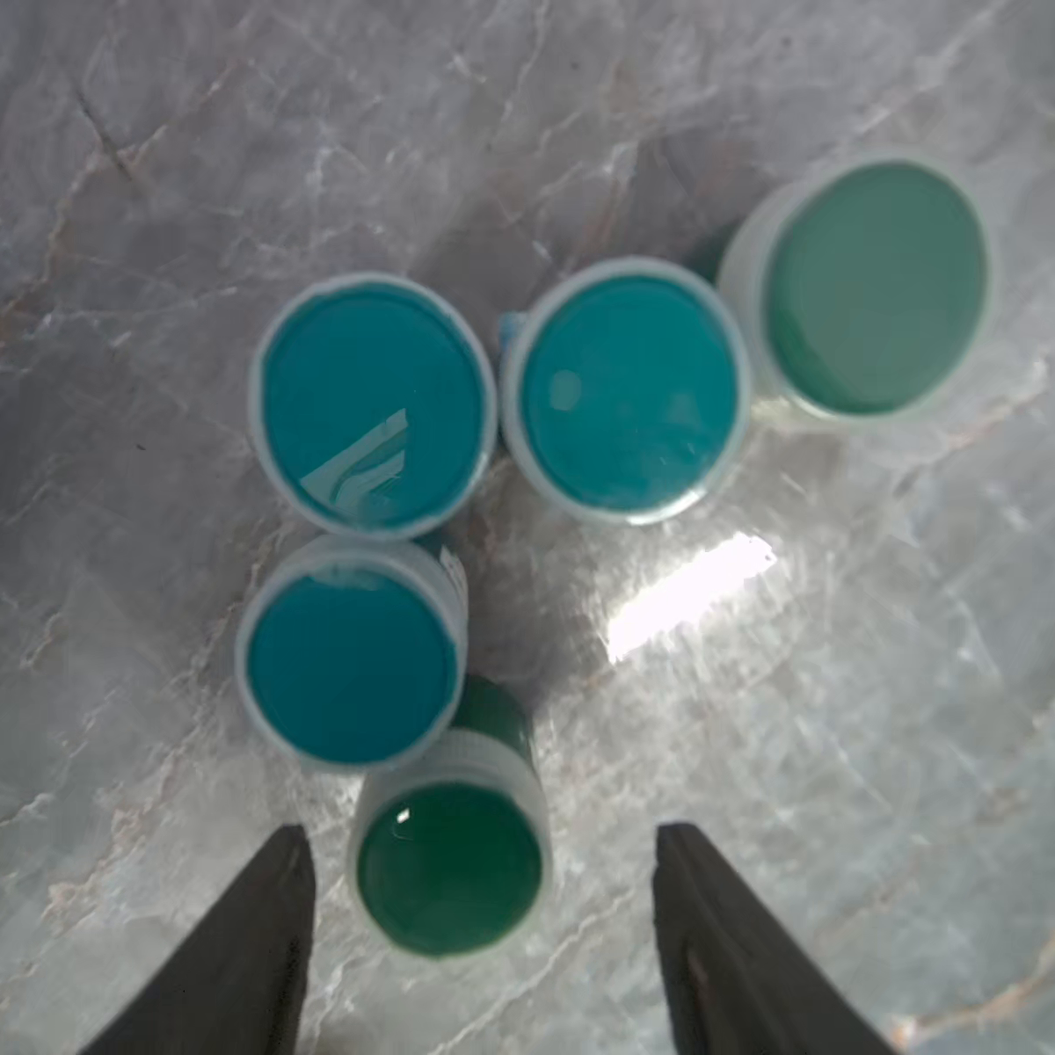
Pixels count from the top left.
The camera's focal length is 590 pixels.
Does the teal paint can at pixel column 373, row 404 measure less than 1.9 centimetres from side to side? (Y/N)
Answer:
N
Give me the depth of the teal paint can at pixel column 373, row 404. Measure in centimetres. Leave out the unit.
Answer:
7.8
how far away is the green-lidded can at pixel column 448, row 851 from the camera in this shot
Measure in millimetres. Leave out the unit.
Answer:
92
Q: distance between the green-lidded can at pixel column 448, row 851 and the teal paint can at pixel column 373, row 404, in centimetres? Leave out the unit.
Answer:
6.5
